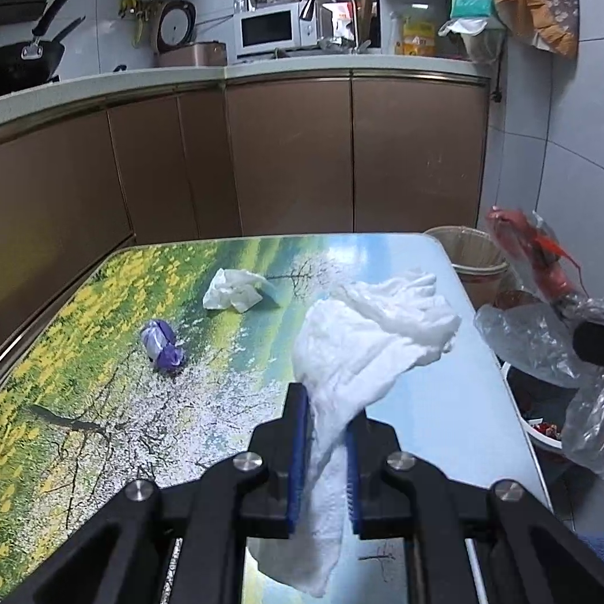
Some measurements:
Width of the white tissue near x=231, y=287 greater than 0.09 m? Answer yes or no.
No
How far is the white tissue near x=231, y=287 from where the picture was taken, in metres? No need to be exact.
Approx. 0.41 m
